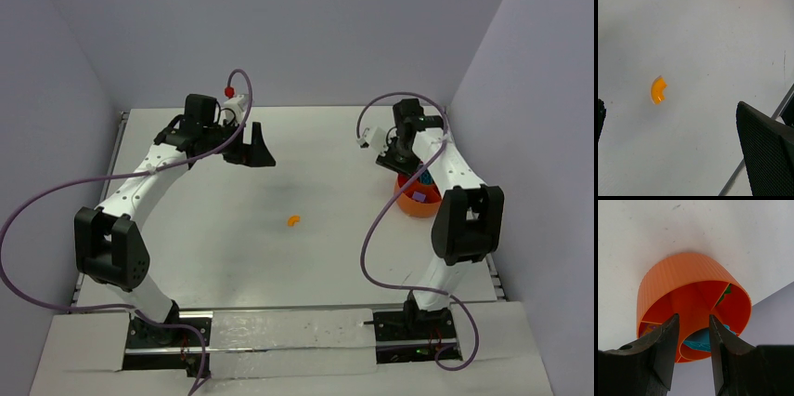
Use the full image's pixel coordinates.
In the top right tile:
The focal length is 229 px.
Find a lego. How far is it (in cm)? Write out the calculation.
Position in the image: (657, 90)
Endpoints: (656, 104), (661, 76)
Span in the image = sqrt((661 - 656)^2 + (104 - 76)^2) = 28 px
True span: about 4.7 cm
Distance = focal length * true span / span in the image = 229 * 4.7 / 28 = 38.4 cm
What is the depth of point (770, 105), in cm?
52.7
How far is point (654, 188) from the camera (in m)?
0.371
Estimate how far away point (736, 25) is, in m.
0.468
